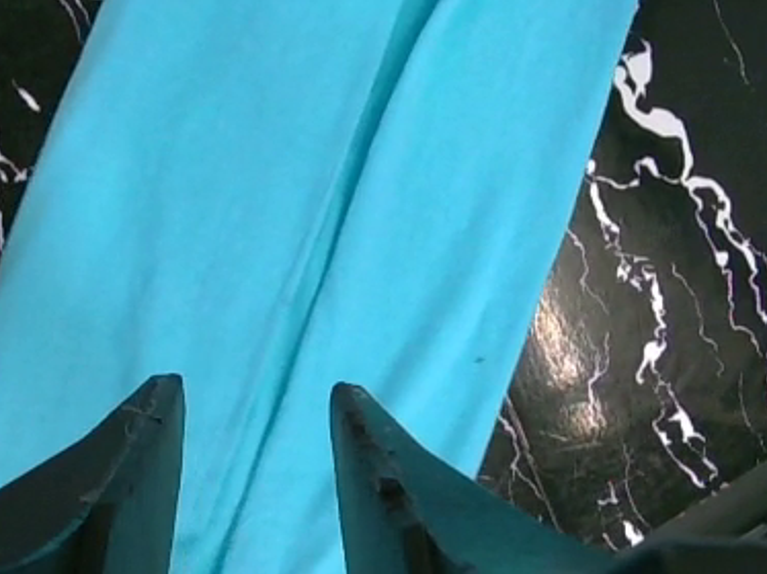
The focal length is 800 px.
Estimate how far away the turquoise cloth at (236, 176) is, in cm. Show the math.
Physical size ≈ 21.3 cm
Endpoints: (59, 107), (537, 293)
Size in the image = √((537 - 59)² + (293 - 107)²) = 513 px
Distance from the camera = focal length · physical size / size in the image = 800 · 21.3 / 513 = 33.2 cm
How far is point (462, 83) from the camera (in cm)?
33.7
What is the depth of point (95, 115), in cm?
30.2
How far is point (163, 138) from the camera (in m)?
0.310
